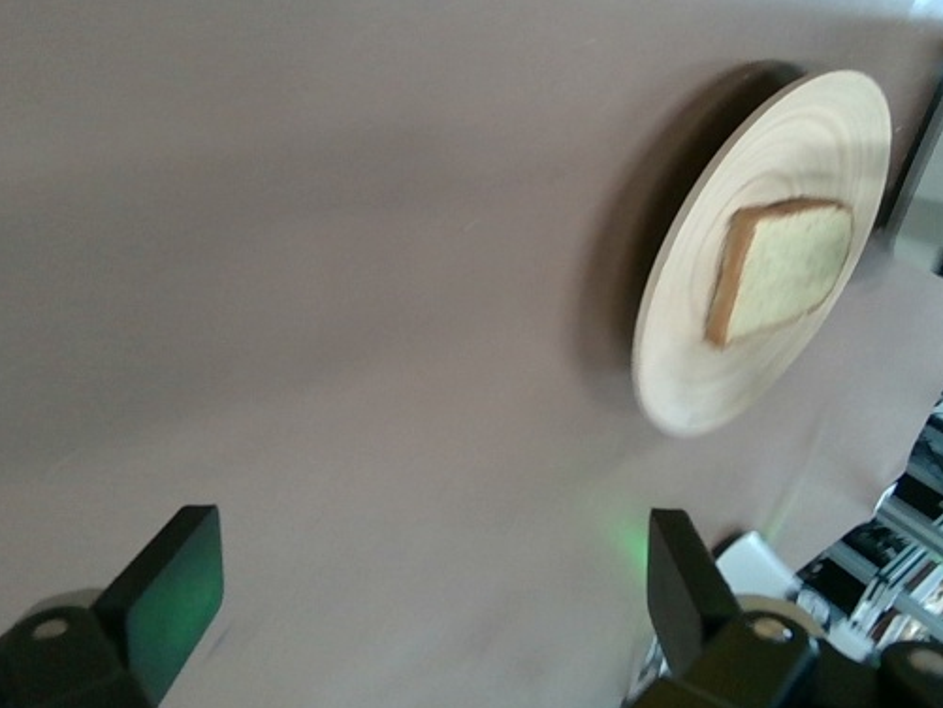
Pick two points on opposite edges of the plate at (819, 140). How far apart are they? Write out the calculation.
Physical size ~ 29.8 cm
Edges: (661, 429), (859, 72)
Size in the image = sqrt((859 - 661)**2 + (429 - 72)**2) = 408 px
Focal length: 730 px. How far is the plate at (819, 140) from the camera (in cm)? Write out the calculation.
Distance = focal length * physical size / size in the image = 730 * 29.8 / 408 = 53.3 cm
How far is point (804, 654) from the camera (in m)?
0.099
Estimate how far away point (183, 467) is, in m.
0.350
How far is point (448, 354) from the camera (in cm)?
43.5
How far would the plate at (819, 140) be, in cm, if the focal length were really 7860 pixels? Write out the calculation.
Distance = focal length * physical size / size in the image = 7860 * 29.8 / 408 = 574.1 cm
